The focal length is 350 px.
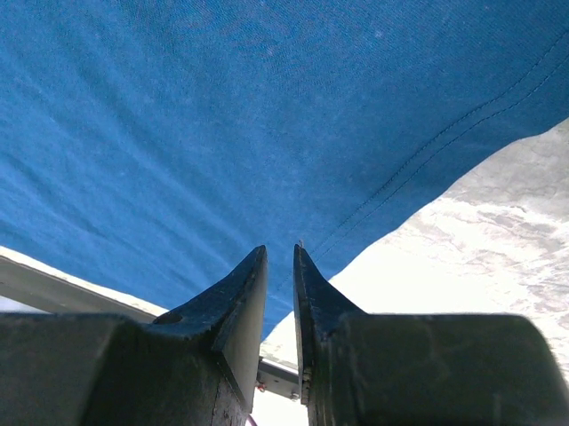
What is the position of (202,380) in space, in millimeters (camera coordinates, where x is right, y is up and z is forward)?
(-15, -28, 57)

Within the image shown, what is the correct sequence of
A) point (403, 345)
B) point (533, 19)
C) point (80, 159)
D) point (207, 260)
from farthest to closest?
point (207, 260), point (80, 159), point (533, 19), point (403, 345)

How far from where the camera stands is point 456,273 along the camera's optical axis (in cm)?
21.4

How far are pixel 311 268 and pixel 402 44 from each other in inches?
3.39

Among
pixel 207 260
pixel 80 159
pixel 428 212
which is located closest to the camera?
pixel 428 212

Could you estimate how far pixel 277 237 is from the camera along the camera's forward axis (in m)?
0.225

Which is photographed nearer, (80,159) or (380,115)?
(380,115)

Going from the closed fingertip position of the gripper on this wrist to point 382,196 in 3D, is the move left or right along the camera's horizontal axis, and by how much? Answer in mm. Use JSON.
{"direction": "right", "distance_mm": 52}

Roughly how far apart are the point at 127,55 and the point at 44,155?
0.361 feet

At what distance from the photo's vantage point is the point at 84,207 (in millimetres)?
250

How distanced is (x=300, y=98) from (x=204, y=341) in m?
0.122

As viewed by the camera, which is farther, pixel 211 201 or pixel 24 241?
pixel 24 241

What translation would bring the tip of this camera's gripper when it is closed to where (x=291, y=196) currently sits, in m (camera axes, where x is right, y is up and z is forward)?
(0.005, 0.027, 0.046)

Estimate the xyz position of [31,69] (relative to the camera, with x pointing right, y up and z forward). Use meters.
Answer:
(-0.127, 0.069, 0.169)

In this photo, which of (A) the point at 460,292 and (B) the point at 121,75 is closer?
(B) the point at 121,75

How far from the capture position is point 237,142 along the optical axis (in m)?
0.175

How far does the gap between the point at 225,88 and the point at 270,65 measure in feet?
0.081

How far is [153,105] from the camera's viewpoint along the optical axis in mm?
169

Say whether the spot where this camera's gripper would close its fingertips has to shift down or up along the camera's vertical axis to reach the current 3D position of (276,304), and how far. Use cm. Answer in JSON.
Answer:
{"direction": "down", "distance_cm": 6.1}

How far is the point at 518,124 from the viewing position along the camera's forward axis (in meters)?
0.134

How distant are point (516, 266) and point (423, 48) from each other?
14.3 centimetres

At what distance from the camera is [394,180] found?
0.171 metres

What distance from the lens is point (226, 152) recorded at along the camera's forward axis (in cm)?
18.1

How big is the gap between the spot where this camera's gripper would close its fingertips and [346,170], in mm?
56

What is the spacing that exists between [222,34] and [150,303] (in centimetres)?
29.8

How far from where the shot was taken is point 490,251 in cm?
19.4

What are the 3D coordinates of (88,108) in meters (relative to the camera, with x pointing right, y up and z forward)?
(-0.105, 0.053, 0.179)
